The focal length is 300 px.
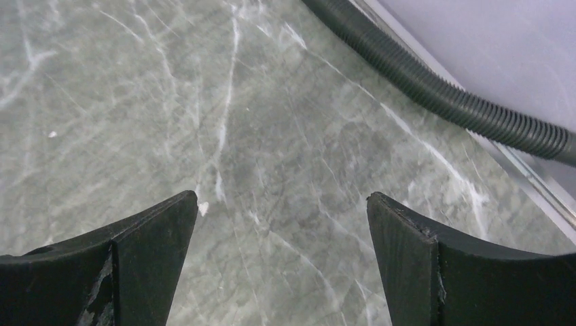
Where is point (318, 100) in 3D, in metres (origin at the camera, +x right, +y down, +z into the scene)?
(0.020, -0.049, 0.235)

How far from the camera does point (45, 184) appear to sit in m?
0.212

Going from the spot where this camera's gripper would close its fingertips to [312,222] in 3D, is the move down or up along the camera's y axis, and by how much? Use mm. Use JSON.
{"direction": "down", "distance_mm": 23}

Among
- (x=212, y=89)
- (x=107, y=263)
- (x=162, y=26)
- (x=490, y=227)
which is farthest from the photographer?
(x=162, y=26)

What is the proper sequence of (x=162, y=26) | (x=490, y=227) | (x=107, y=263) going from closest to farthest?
1. (x=107, y=263)
2. (x=490, y=227)
3. (x=162, y=26)

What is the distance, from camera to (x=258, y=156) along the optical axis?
21.9 cm

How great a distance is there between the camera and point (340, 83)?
0.240 meters

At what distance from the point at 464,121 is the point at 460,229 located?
0.256 ft

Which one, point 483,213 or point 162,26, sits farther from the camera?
point 162,26

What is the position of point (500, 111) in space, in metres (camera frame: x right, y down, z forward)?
(0.147, -0.035, 0.206)

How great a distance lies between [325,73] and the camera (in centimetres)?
24.3

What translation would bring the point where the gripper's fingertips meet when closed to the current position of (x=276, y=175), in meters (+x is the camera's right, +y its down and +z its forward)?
(-0.007, -0.009, 0.065)

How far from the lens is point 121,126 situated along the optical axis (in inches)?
8.93

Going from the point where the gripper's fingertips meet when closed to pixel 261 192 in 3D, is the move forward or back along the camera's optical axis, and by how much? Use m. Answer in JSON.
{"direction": "forward", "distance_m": 0.061}

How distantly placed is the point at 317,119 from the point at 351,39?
0.070 meters

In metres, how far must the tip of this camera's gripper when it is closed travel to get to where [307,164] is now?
0.072

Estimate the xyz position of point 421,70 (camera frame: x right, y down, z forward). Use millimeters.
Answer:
(96, -68, 220)

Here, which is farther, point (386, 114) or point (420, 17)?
point (420, 17)

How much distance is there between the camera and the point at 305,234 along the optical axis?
20.1cm

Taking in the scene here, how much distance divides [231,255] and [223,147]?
7.9 cm

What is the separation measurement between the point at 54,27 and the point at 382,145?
30.0 centimetres

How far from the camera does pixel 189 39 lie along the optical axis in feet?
0.831

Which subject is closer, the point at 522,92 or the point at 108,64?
the point at 522,92

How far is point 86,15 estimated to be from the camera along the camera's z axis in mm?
262

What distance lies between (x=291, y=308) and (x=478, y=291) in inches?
5.78

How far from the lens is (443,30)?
251 millimetres

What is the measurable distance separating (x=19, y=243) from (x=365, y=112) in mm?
263
